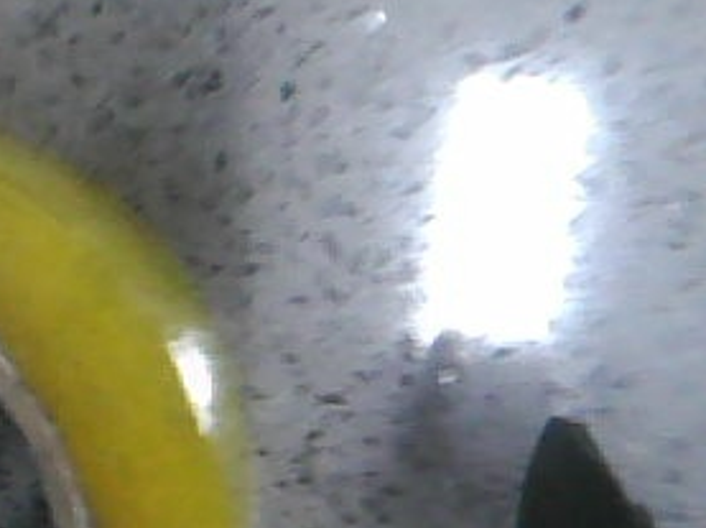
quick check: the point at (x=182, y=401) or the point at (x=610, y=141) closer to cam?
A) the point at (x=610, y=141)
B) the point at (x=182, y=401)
B

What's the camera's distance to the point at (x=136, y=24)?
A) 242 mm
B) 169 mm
B

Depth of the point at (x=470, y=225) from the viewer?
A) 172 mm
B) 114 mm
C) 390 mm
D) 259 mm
A

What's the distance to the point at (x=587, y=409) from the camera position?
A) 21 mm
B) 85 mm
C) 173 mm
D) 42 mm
C

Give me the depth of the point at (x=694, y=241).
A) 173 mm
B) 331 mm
A

